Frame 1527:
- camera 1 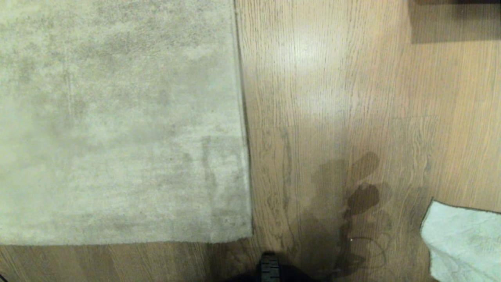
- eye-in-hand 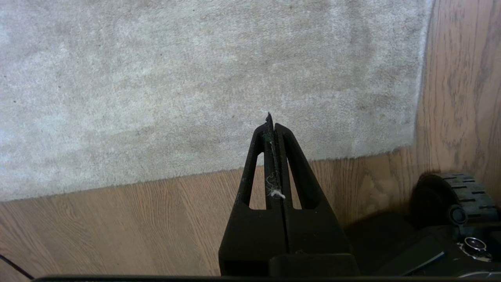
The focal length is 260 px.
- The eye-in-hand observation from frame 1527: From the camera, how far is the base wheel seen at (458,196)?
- 409 millimeters.
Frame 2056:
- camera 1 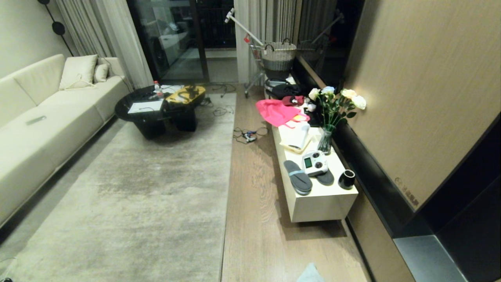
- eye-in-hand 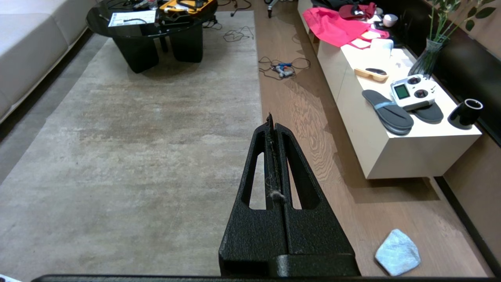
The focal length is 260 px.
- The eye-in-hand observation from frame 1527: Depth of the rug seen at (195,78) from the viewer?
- 440 millimeters.
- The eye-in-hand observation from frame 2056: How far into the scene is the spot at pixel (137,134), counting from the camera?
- 1539 millimeters.
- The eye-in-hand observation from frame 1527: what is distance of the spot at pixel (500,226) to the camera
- 354 millimeters.
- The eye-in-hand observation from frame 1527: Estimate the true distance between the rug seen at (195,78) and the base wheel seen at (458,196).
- 479 millimeters.
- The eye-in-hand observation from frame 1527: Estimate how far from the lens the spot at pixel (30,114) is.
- 478 millimeters.
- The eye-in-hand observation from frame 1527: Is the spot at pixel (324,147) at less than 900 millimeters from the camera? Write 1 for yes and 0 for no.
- 1
